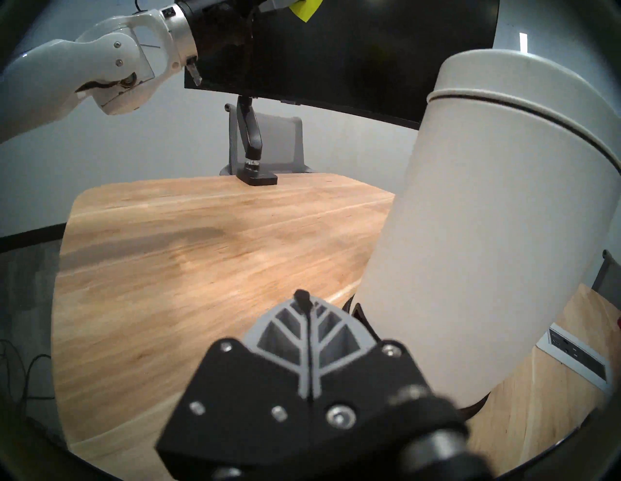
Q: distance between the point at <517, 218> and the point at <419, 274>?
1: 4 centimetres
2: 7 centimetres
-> 2
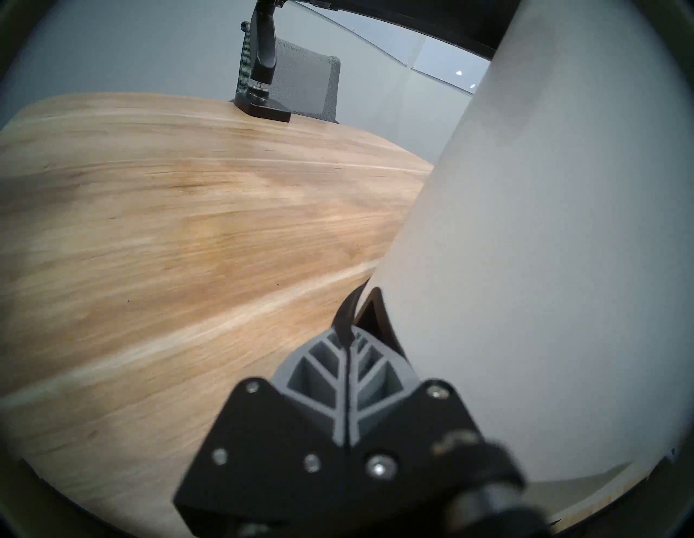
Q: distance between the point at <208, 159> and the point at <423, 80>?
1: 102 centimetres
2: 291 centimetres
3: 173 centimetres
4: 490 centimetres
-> 2
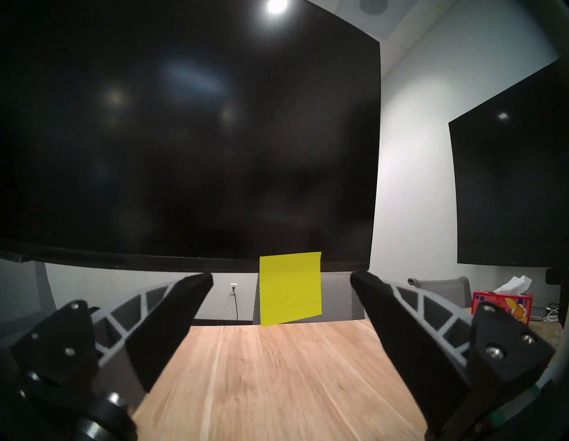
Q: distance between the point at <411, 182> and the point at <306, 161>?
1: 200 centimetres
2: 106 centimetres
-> 1
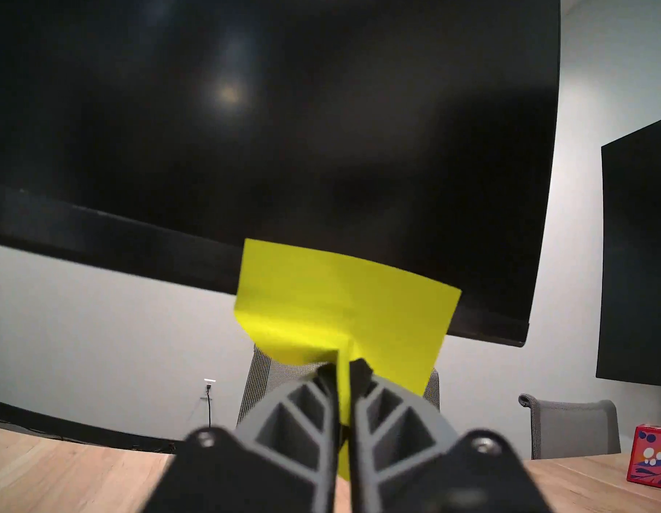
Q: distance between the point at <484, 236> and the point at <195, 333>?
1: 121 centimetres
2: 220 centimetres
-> 2
